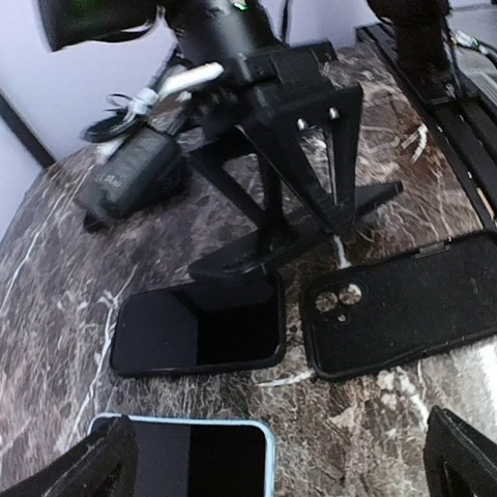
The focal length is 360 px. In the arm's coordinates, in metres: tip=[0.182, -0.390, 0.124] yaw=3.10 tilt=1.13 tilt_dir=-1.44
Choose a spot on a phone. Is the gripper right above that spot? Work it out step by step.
Phone: at (191, 458)
Where the gripper would land: (349, 462)
Gap right in the picture ~ -0.097 m
Gap up in the picture ~ 0.004 m
Picture right, in the arm's axes = (cos(yaw), sin(yaw)) = (cos(3.10), sin(3.10)) = (-0.999, 0.042)
Picture up, in the arm's axes = (-sin(yaw), cos(yaw)) = (-0.042, -0.999)
Move = gap right * picture right + gap up * picture up = -0.097 * (-0.999, 0.042) + 0.004 * (-0.042, -0.999) = (0.097, -0.008) m
Target = tip + move = (0.182, -0.390) + (0.097, -0.008) = (0.279, -0.398) m
Length of the move = sqrt(0.097**2 + (-0.008)**2) = 0.097 m
Lined up (within 0.02 m)? 0.097 >= 0.02, so no
